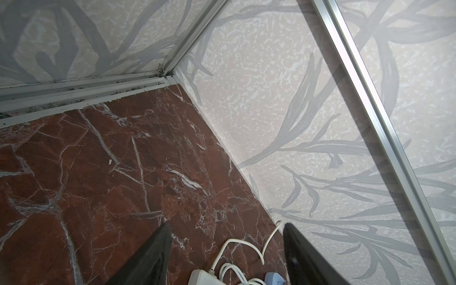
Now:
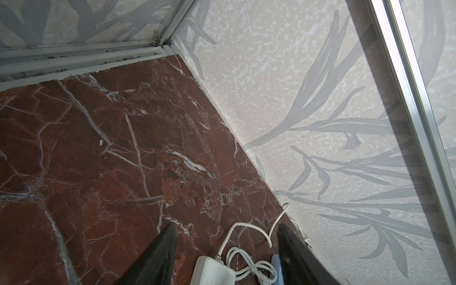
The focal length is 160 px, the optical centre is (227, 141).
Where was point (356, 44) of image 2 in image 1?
[329, 79]
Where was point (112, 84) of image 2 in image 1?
[122, 111]
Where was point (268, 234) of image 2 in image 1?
[261, 251]
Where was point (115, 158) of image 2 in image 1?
[121, 176]
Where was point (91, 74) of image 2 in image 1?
[105, 103]
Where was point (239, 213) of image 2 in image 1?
[233, 229]
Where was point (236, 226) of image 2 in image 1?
[229, 242]
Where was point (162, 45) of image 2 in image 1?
[165, 76]
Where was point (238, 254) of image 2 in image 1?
[231, 269]
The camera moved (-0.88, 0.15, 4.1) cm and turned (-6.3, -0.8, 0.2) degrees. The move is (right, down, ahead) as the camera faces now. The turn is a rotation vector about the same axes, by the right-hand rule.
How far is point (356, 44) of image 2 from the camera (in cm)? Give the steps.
Same point in image 1: (329, 79)
Lens distortion: small, but non-square pixels can throw off triangulation
Estimated depth ~ 32.7 cm
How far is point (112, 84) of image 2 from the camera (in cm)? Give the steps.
Same point in image 1: (122, 111)
Lens distortion: small
Corrected for the turn = (122, 111) rotated by (6.3, 0.8, -0.2) degrees = (122, 93)
Disparity in x = 122 - 112 = 10 px
Pixels from centre = 122 - 227 = -105 px
Depth = (focal length * move right - pixels from centre * move ahead) / disparity = (160 * (-0.88) - (-105) * 4.1) / 10 = (-140.8 - (-430.5)) / 10 = 289.7 / 10 = 29.0 cm
